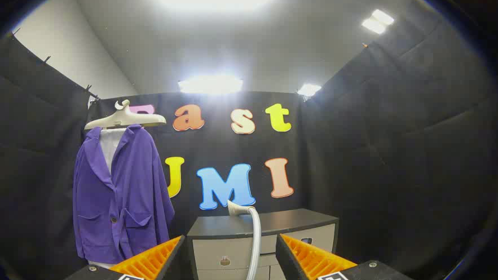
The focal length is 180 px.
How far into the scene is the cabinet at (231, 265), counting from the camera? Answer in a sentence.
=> From the lens, the cabinet at (231, 265) is about 46 centimetres away.
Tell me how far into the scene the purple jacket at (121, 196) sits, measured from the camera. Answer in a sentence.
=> The range from the camera to the purple jacket at (121, 196) is 47 centimetres.
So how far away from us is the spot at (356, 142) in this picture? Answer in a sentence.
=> Measured from the camera, the spot at (356, 142) is 84 centimetres away.
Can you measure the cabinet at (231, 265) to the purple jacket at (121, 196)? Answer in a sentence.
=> The cabinet at (231, 265) and the purple jacket at (121, 196) sit about 45 centimetres from each other.
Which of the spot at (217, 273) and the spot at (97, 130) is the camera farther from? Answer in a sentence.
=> Measured from the camera, the farther of the spot at (217, 273) and the spot at (97, 130) is the spot at (97, 130).
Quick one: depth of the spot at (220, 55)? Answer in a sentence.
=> The spot at (220, 55) is at a depth of 272 centimetres.
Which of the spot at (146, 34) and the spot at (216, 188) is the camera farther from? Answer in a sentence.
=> Ranking the spot at (146, 34) and the spot at (216, 188) by depth, the farther comes out as the spot at (146, 34).
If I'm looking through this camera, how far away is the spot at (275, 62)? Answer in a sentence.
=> The spot at (275, 62) appears at a camera distance of 295 centimetres.
